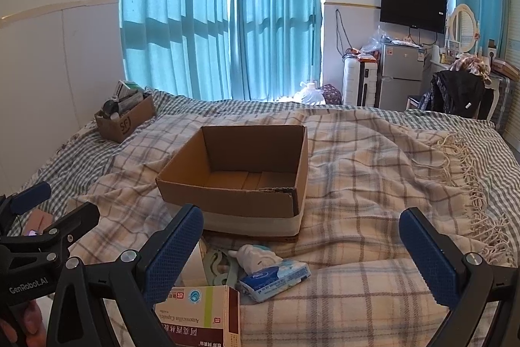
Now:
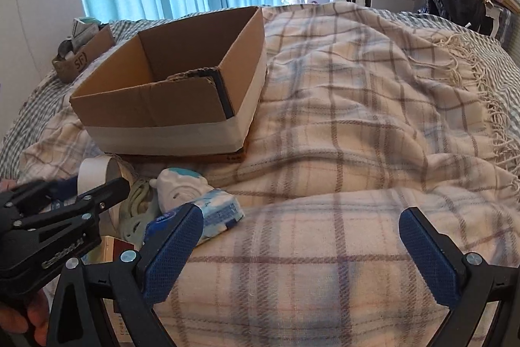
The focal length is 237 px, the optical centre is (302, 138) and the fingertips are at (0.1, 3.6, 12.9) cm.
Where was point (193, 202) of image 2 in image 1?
[277, 266]
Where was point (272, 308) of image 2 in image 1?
[331, 321]
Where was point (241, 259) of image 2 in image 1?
[311, 297]
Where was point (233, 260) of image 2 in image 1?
[307, 297]
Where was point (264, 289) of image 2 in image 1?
[326, 311]
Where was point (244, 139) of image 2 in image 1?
[299, 228]
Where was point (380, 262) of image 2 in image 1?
[388, 296]
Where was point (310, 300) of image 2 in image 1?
[351, 315]
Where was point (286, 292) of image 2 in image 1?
[338, 312]
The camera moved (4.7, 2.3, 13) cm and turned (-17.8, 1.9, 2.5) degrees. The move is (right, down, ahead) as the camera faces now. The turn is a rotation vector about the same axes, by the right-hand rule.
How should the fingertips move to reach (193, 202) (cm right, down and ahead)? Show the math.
In image 1: (277, 266)
Lens distortion: too large to triangulate
Depth by eye: about 15.4 cm
Right of the camera: about -7.9 cm
Down from the camera: about 4.6 cm
From the fingertips = (right, down, depth) - fingertips = (-7.9, 4.6, 15.4) - (0.1, 3.6, 12.9) = (-8.0, 1.0, 2.5) cm
Would the fingertips close on that exact spot? no
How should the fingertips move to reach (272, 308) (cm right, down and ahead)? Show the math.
In image 1: (331, 321)
Lens distortion: too large to triangulate
Depth by eye: about 11.0 cm
Right of the camera: about -1.7 cm
Down from the camera: about 9.8 cm
From the fingertips = (right, down, depth) - fingertips = (-1.7, 9.8, 11.0) - (0.1, 3.6, 12.9) = (-1.8, 6.2, -1.9) cm
Would the fingertips close on that exact spot? no
